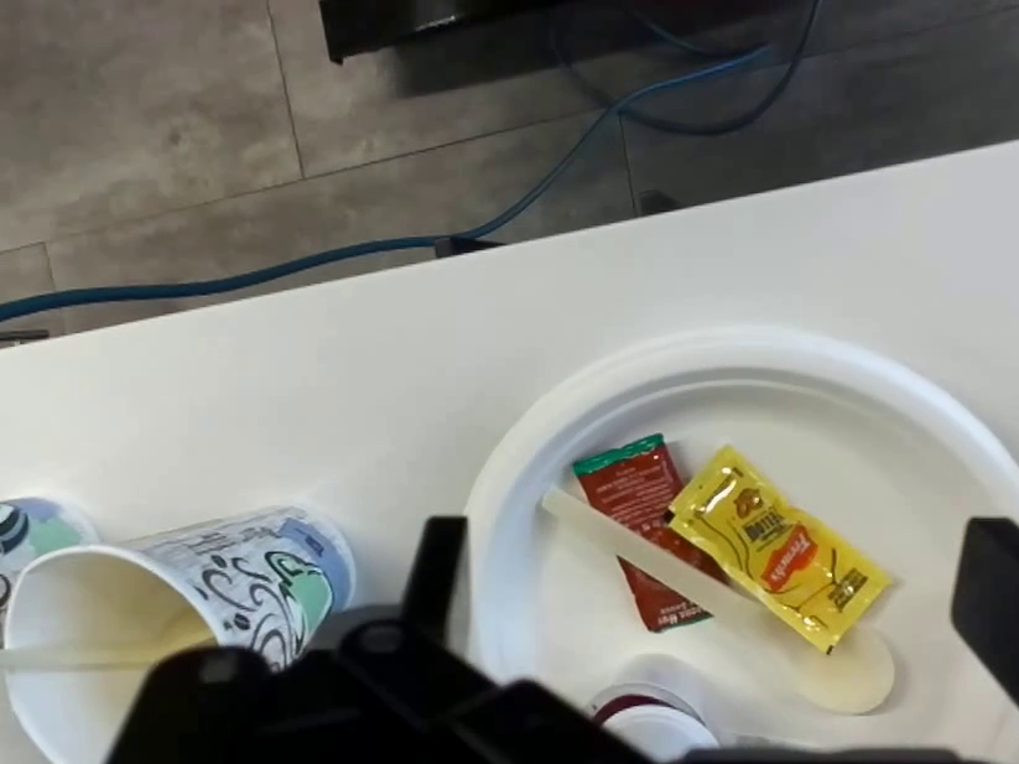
What is the maximum extent of the yellow packet at pixel (774, 546) in millimetres?
78
At what distance from the camera does the yellow packet at pixel (774, 546) appear in millimetres?
335
From this photo, how wide is the yellow packet at pixel (774, 546) in millimetres?
36
Tell me the distance from the viewpoint to the plate at pixel (867, 443). Answer in millimetres.
326
